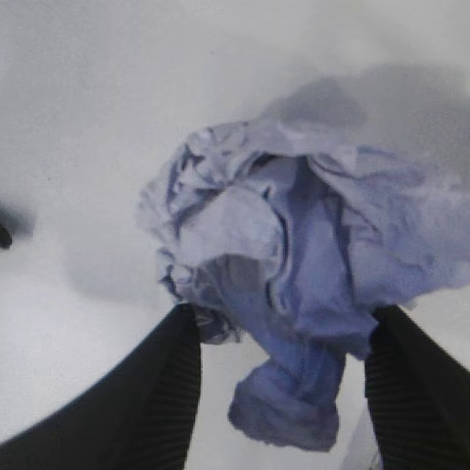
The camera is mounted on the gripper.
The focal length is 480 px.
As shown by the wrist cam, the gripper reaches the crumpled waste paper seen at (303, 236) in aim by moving up.
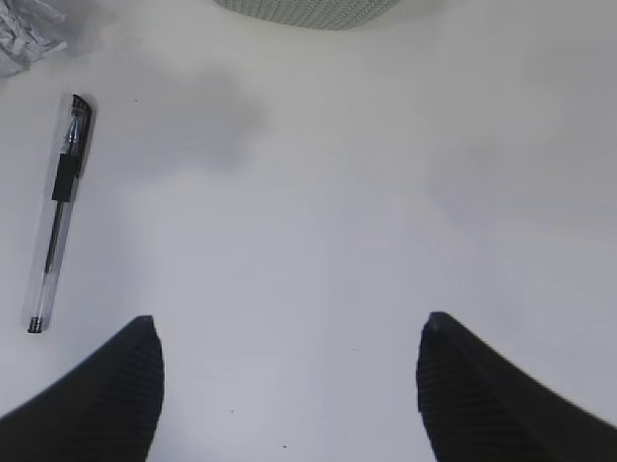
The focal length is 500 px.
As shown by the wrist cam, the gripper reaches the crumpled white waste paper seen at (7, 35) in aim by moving up.
